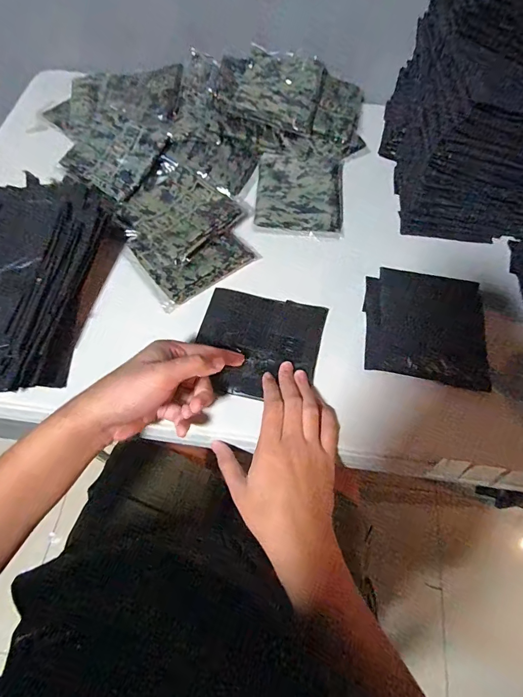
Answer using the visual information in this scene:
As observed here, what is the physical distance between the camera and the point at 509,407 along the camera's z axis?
46.7 centimetres

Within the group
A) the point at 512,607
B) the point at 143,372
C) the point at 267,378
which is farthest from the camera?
the point at 512,607

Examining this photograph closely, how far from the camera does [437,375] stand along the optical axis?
437mm

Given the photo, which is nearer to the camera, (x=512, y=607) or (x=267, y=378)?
(x=267, y=378)

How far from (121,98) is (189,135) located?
135mm

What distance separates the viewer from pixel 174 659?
42.8 cm

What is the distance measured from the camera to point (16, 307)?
16.38 inches

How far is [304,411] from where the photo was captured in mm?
397

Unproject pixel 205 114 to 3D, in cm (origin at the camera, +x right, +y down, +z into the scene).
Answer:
(-8.2, -34.1, 57.2)

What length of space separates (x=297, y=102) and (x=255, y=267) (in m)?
0.273

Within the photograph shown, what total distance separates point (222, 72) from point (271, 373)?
479 mm

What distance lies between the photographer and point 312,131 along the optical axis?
0.594 m

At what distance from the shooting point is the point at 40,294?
42.7cm

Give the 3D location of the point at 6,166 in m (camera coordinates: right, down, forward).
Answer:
(-0.371, -0.265, 0.570)

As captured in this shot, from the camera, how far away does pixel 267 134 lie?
59.0 centimetres

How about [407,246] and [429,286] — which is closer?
[429,286]

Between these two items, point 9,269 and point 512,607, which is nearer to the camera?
point 9,269

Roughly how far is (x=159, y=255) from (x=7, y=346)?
20.0 centimetres

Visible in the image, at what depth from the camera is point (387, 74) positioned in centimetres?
64.2

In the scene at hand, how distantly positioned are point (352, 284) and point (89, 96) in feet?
1.653

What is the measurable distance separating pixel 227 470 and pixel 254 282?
23.0cm

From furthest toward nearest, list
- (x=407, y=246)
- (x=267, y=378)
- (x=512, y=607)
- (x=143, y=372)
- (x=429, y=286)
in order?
(x=512, y=607)
(x=407, y=246)
(x=429, y=286)
(x=267, y=378)
(x=143, y=372)

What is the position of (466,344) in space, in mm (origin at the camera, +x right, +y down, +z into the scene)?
(234, -5, 449)
